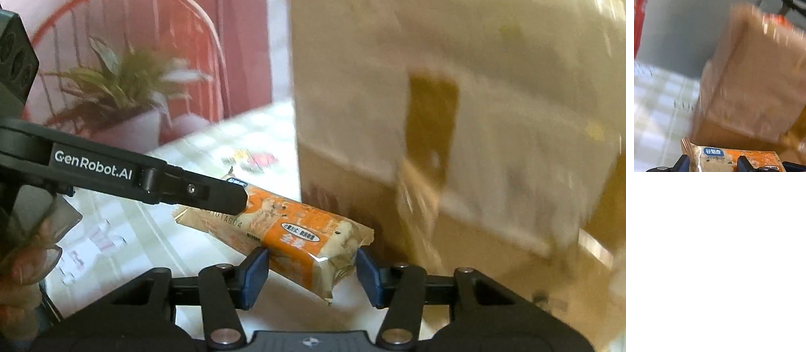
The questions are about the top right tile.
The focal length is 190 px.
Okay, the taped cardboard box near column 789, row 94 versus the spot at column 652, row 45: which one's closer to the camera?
the taped cardboard box near column 789, row 94
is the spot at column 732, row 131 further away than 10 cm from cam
yes
